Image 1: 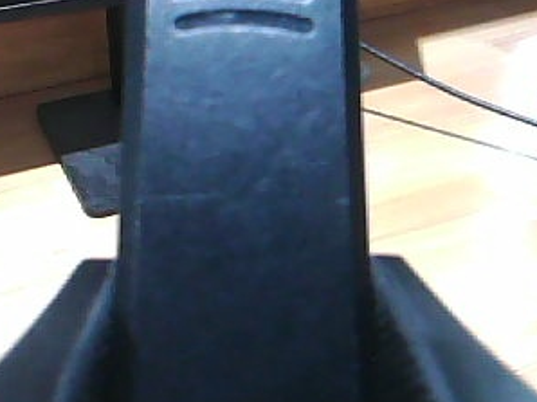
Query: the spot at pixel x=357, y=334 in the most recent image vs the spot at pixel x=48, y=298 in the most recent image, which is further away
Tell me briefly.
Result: The spot at pixel x=48, y=298 in the most recent image.
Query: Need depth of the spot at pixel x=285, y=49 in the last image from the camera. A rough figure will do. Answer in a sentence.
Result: I'd say 11cm.
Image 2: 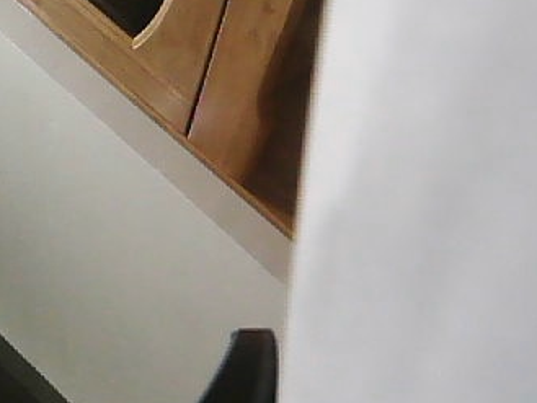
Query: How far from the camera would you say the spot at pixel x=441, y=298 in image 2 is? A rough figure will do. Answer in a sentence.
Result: It's roughly 6cm from the lens.
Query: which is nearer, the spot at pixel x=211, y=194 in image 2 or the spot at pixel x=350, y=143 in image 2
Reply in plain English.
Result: The spot at pixel x=350, y=143 in image 2, by the look of it.
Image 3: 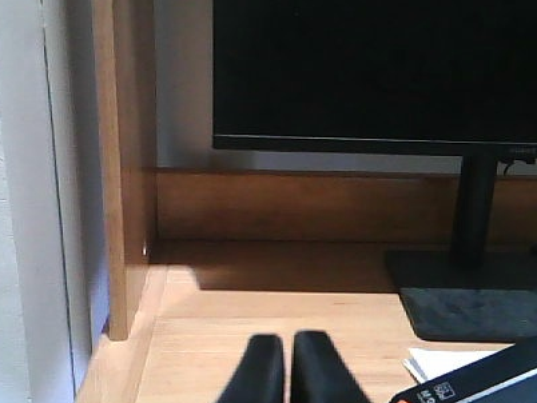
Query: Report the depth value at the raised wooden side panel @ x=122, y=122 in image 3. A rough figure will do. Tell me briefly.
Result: 50cm from the camera.
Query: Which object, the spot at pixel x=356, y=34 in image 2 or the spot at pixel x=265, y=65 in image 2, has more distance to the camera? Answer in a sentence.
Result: The spot at pixel x=265, y=65 in image 2 is the more distant one.
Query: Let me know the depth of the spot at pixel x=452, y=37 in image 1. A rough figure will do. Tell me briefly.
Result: Depth: 92cm.
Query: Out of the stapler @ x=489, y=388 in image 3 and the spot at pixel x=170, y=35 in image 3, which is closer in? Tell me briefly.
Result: the stapler @ x=489, y=388 in image 3
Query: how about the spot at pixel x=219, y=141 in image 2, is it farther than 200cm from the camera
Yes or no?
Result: no
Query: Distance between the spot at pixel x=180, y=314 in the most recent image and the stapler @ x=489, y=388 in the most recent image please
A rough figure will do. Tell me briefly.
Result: About 27cm apart.
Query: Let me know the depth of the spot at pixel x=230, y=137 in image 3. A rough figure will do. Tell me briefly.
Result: Approximately 56cm.
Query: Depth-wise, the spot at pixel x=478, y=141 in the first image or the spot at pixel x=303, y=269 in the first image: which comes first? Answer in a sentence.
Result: The spot at pixel x=303, y=269 in the first image is the nearer one.
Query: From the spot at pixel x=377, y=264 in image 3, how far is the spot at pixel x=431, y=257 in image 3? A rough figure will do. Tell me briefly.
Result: Estimated: 6cm.
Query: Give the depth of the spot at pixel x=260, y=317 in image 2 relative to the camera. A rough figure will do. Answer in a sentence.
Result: The camera is 105cm from the spot at pixel x=260, y=317 in image 2.
